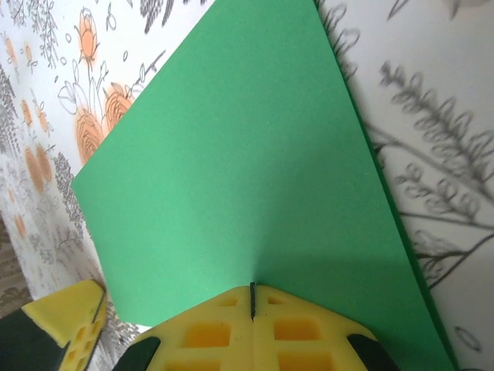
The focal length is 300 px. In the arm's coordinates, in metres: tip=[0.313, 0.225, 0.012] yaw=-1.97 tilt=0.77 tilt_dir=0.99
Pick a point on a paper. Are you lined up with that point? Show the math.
Paper: at (232, 171)
Spot straight below the gripper: (254, 299)
Offset right in the image ≈ -0.006 m
Offset up in the image ≈ 0.040 m
Image right, in the arm's axes = (cos(yaw), sin(yaw)) = (cos(-1.97), sin(-1.97)) = (-0.389, -0.921)
Image up, in the arm's axes = (-sin(yaw), cos(yaw)) = (0.921, -0.389)
Move = offset right · image right + offset up · image up = -0.006 · (-0.389, -0.921) + 0.040 · (0.921, -0.389) = (0.039, -0.010) m
New position = tip + move = (0.313, 0.225) + (0.039, -0.010) = (0.352, 0.215) m
Length of the move = √(0.039² + (-0.010)²) = 0.040 m
Lined up (within 0.02 m)? 0.040 ≥ 0.02, so no
